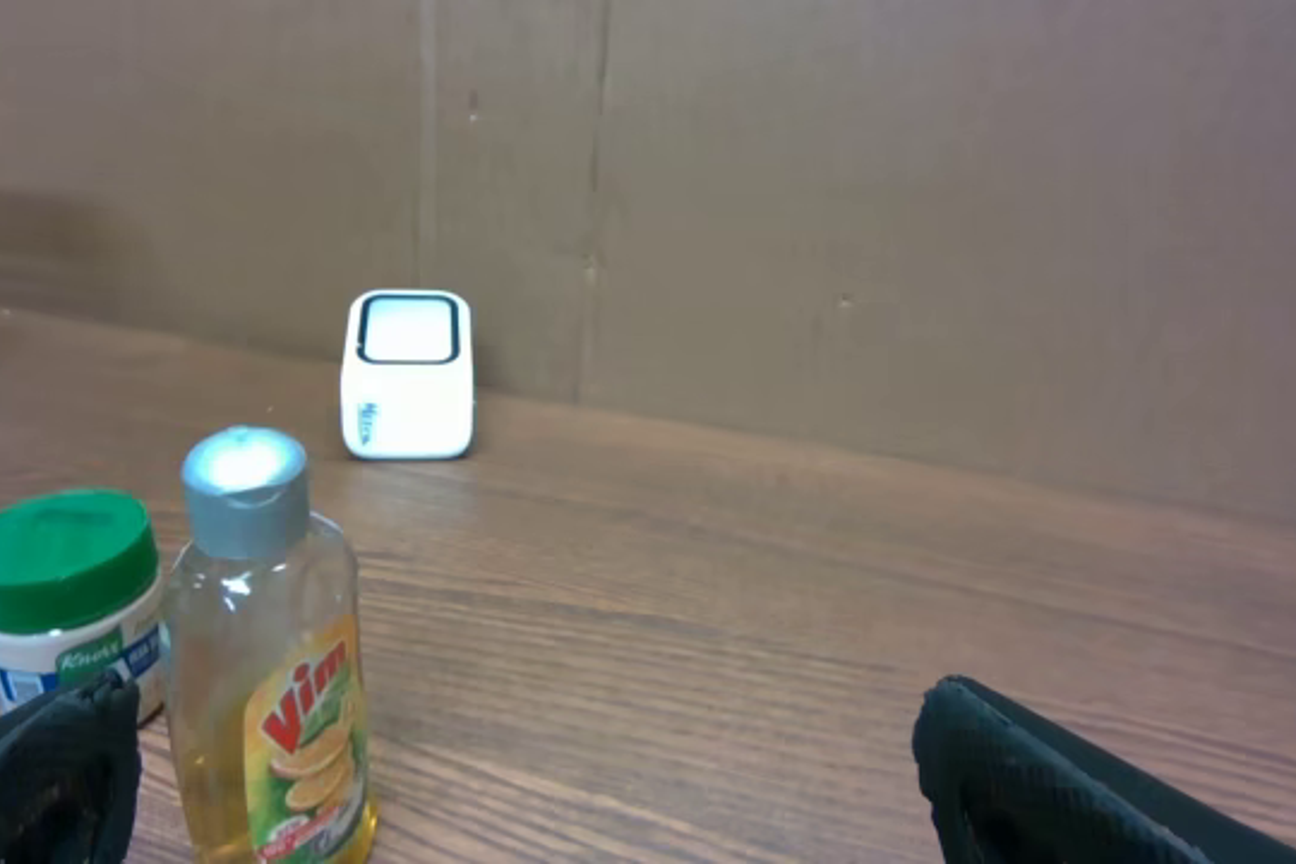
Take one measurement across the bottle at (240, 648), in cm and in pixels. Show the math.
Physical size ≈ 5.2 cm
Edges: (168, 654), (357, 639)
Apparent size = √((357 − 168)² + (654 − 639)²) = 190 px
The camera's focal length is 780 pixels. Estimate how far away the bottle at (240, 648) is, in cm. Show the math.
Distance = focal length × physical size / apparent size = 780 × 5.2 / 190 = 21.3 cm
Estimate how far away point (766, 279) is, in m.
0.577
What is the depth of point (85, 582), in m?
0.268
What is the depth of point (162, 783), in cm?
29.9
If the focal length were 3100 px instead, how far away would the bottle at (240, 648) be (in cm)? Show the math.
Distance = focal length × physical size / apparent size = 3100 × 5.2 / 190 = 84.8 cm
